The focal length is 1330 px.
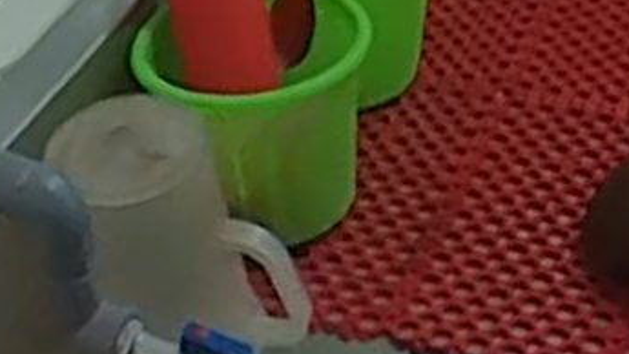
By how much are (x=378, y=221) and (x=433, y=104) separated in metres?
0.137

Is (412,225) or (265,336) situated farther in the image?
(412,225)

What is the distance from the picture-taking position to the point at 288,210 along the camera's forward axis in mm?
901

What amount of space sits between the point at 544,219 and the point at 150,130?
0.306 metres

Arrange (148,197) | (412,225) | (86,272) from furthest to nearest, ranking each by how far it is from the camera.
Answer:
(412,225) > (148,197) > (86,272)

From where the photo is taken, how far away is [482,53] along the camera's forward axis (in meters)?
1.062

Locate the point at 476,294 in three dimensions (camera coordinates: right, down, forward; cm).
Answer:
(10.7, 7.7, 87.2)

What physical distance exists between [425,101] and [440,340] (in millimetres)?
245

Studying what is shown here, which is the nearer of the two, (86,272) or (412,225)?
(86,272)

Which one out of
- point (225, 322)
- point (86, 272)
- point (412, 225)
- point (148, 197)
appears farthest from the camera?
point (412, 225)

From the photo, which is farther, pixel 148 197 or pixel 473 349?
pixel 473 349

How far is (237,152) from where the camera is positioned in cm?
84.6

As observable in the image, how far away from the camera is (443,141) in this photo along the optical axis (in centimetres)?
99.3

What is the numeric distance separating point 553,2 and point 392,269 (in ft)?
1.073

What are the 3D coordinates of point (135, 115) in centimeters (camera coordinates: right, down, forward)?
(-10.3, -3.5, 77.0)

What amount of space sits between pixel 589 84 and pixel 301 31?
0.783 feet

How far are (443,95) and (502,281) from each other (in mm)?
203

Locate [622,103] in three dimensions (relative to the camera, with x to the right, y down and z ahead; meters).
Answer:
(0.233, -0.056, 1.004)

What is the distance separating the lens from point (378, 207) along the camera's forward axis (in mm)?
940

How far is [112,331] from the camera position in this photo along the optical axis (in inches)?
23.77

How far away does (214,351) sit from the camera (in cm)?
57.7

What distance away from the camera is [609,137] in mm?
986

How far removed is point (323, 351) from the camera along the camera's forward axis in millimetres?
824
